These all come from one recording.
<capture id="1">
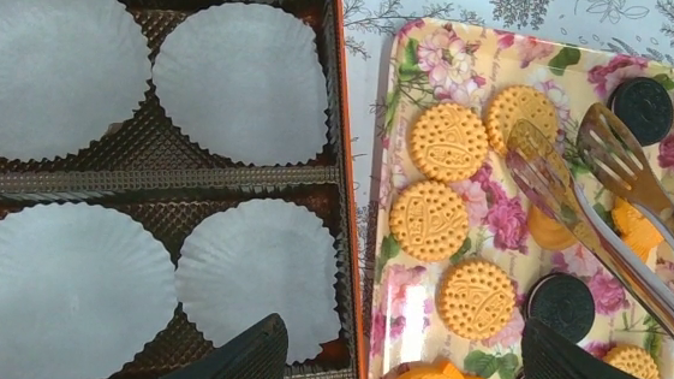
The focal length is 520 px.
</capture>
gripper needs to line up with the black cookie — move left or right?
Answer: Right
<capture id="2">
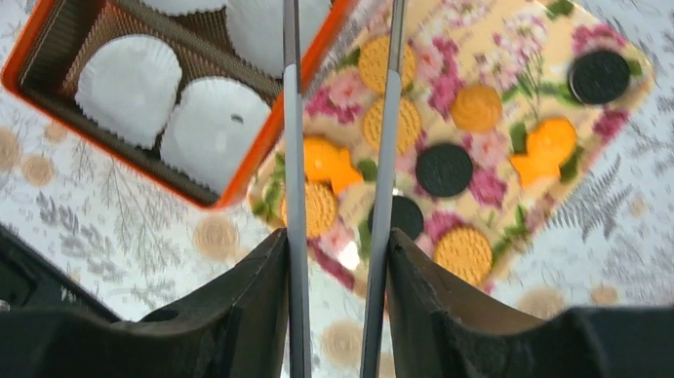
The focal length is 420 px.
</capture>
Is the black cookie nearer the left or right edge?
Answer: Right
